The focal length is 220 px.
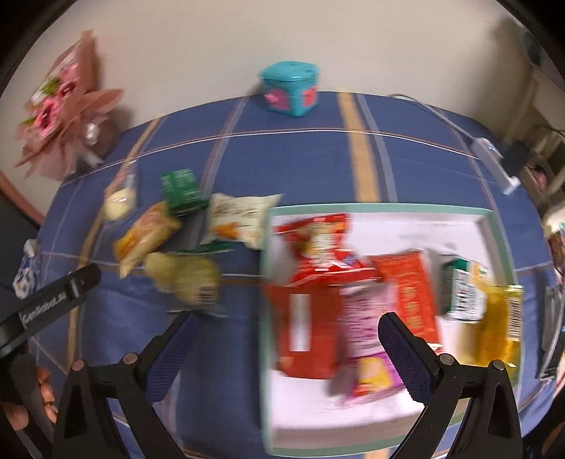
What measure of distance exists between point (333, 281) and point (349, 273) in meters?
0.014

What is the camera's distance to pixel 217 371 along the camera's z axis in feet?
0.580

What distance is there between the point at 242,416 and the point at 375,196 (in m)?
0.278

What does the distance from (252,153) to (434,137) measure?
12.51 inches

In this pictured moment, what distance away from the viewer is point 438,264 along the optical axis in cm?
19.7

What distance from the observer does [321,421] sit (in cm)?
15.0

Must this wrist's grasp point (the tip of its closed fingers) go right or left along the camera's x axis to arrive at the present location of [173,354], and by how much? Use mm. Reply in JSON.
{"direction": "left", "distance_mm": 48}

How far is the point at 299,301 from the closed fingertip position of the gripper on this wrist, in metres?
0.036

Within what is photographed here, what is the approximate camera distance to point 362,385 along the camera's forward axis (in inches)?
5.19

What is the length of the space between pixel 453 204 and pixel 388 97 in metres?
0.288

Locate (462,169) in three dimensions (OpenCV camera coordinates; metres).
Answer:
(0.289, -0.129, 0.250)

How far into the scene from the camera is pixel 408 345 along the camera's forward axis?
0.073m

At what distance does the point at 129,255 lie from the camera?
0.669ft

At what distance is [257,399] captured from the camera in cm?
16.4

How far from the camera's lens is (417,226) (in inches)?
8.54

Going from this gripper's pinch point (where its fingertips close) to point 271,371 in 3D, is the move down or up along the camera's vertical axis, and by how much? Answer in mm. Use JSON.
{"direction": "down", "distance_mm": 66}

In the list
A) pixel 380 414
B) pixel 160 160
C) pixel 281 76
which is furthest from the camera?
pixel 160 160

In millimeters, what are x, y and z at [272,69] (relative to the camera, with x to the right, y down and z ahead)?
(-22, -287, 259)

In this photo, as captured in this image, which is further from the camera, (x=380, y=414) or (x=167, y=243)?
(x=167, y=243)

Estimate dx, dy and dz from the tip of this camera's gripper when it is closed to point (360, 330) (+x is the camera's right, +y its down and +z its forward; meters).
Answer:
(0.055, 0.025, 0.020)

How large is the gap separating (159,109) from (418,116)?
1.892 feet

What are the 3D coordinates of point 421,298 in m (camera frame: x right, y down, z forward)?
(0.129, 0.047, 0.173)

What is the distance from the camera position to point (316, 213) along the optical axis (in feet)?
0.695

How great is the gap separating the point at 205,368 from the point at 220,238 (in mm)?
137

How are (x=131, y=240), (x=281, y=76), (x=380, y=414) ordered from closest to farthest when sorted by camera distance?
(x=380, y=414)
(x=131, y=240)
(x=281, y=76)

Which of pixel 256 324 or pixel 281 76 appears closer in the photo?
pixel 256 324

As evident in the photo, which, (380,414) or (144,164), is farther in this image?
(144,164)
